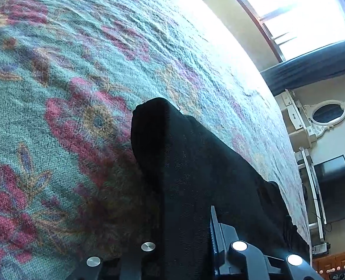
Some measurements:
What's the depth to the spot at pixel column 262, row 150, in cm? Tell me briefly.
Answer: Estimated at 40.8 cm.
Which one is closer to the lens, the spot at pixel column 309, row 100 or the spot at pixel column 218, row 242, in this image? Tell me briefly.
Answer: the spot at pixel column 218, row 242
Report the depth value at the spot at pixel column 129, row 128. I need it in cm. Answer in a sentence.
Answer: It's roughly 13.7 cm from the lens.
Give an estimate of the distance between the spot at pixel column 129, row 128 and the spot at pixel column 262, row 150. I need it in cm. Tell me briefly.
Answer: Roughly 37.3 cm.
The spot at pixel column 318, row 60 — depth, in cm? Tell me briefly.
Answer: About 218.9 cm from the camera.
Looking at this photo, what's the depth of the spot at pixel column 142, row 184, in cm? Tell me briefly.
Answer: Around 12.5 cm.
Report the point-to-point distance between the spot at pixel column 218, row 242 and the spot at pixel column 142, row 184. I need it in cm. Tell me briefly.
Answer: ~6.8 cm
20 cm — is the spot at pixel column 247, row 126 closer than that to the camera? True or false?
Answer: False
